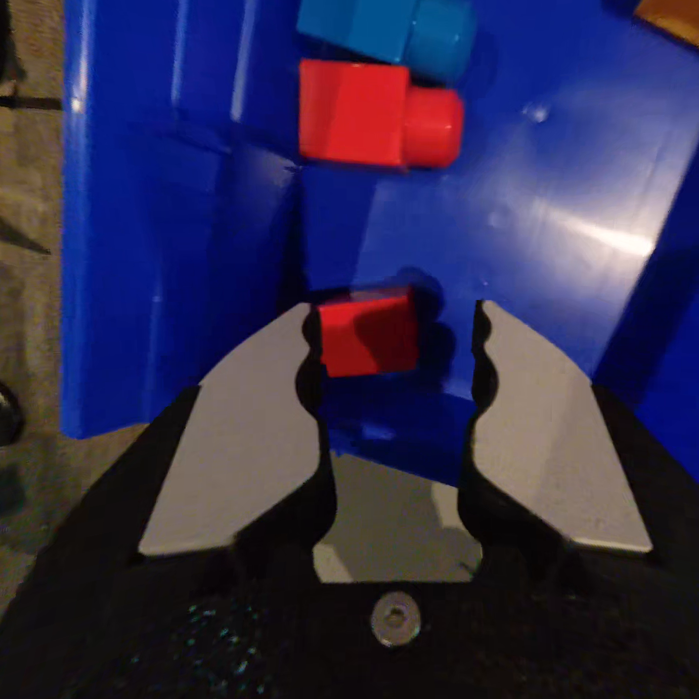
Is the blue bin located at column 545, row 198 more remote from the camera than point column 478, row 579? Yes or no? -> Yes
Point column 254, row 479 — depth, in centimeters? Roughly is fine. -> 7 centimeters
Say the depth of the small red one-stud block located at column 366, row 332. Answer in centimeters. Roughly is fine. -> 17 centimeters
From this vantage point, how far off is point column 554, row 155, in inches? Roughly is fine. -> 6 inches
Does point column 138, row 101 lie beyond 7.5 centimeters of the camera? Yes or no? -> Yes
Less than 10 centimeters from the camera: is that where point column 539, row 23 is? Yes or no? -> No
